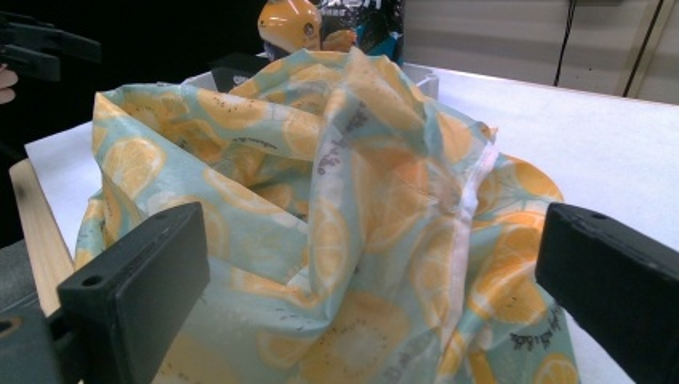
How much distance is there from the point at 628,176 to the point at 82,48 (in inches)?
23.09

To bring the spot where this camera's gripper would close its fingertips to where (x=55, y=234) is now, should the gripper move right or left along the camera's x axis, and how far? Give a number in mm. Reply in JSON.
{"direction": "left", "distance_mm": 284}

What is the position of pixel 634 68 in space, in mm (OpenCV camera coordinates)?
(1004, -423, 1168)

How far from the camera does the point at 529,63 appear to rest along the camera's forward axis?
134.9 cm

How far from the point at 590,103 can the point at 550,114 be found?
5.5 cm

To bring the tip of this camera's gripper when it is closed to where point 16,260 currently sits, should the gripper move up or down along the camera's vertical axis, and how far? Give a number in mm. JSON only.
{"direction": "down", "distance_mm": 242}

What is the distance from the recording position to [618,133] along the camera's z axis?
33.4 centimetres

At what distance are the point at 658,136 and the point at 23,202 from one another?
665 millimetres

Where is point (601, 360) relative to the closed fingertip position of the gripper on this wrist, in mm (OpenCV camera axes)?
(126, 78, 65)

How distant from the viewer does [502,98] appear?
0.429m

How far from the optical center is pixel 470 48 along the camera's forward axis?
1.472 meters

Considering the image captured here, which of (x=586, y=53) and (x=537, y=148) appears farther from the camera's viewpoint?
(x=586, y=53)

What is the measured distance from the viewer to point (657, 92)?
46.15 inches

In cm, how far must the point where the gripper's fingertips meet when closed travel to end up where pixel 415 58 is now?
172.2

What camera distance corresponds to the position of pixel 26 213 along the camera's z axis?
14.69 inches

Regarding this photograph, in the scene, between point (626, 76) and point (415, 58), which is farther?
point (415, 58)

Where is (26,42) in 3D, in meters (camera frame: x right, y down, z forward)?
(-0.335, -0.162, 0.372)

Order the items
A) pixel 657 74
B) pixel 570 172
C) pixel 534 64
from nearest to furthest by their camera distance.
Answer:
pixel 570 172 → pixel 657 74 → pixel 534 64

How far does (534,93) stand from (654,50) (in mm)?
1101

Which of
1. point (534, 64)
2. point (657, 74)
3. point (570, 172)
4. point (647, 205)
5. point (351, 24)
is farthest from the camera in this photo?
point (534, 64)

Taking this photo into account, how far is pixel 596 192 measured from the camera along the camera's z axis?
0.271 m

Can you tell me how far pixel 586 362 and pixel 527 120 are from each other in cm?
27.1

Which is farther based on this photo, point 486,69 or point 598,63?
point 486,69

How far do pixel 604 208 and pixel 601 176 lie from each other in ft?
0.144

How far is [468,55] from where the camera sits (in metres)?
1.490

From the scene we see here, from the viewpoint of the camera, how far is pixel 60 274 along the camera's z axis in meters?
0.289

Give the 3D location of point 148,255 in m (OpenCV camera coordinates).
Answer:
(-0.035, 0.011, 0.063)
